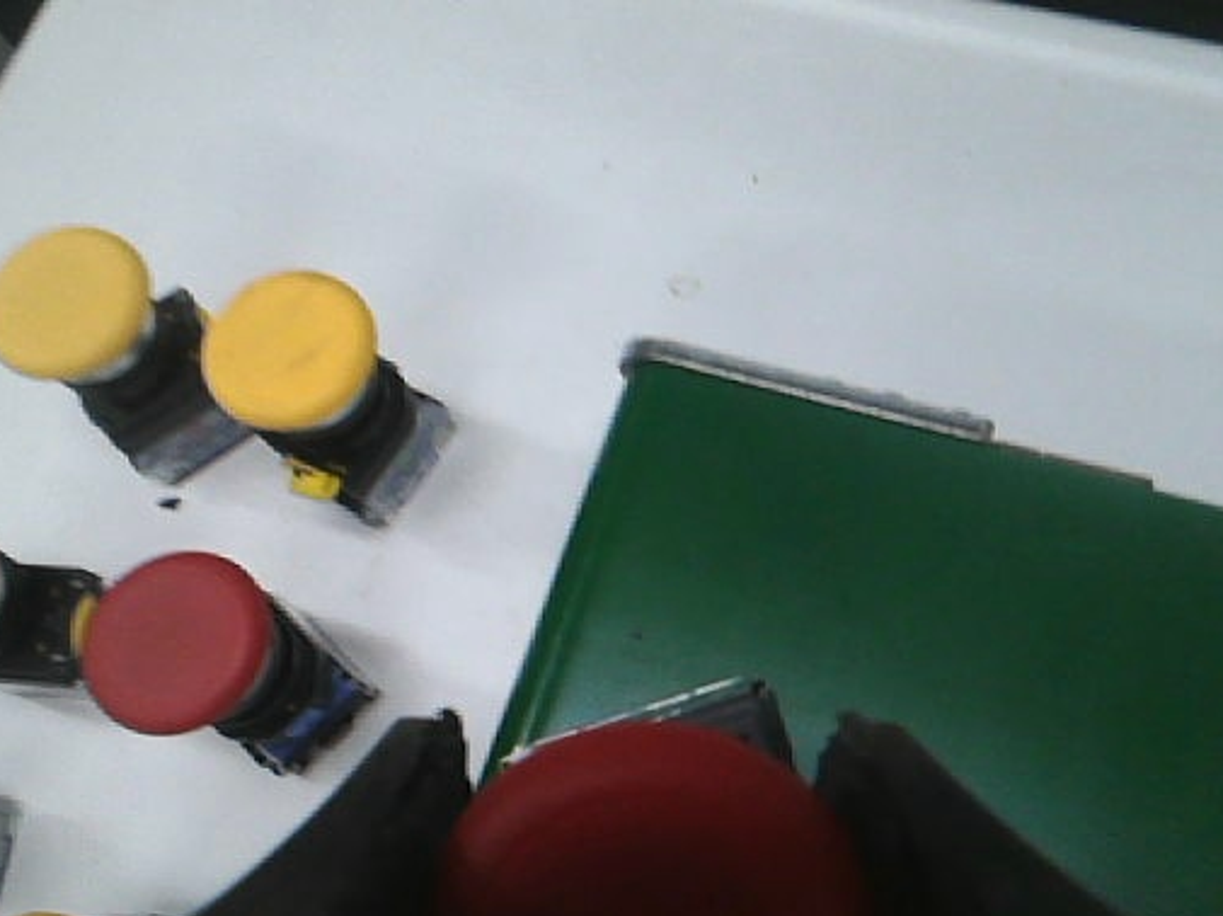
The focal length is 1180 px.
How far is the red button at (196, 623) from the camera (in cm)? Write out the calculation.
True size ≈ 3.7 cm
Endpoints: (108, 712), (245, 575)
Apparent size = √((245 − 108)² + (712 − 575)²) = 194 px
Distance from the camera = focal length × true size ÷ apparent size = 1180 × 3.7 ÷ 194 = 22.5 cm
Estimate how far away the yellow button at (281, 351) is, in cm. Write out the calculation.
True size ≈ 3.7 cm
Endpoints: (204, 351), (376, 351)
Apparent size = 376 − 204 = 172 px
Distance from the camera = focal length × true size ÷ apparent size = 1180 × 3.7 ÷ 172 = 25.4 cm
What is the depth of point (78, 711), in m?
0.32
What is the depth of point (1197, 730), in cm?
22.7
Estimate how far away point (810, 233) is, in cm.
33.9
